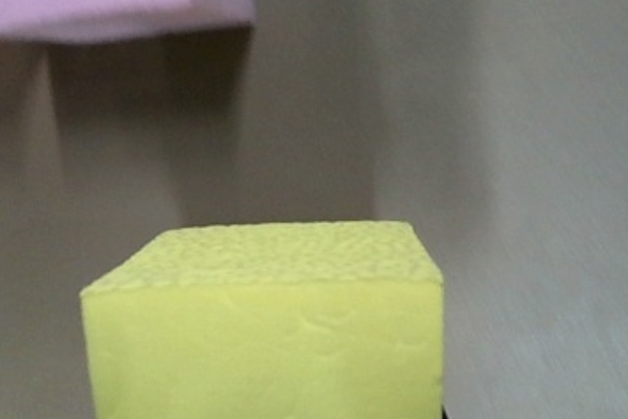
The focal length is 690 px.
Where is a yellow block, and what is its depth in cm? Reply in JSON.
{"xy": [268, 356], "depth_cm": 10.5}
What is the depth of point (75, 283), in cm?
23.6
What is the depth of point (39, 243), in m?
0.237
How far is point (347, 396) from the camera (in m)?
0.106
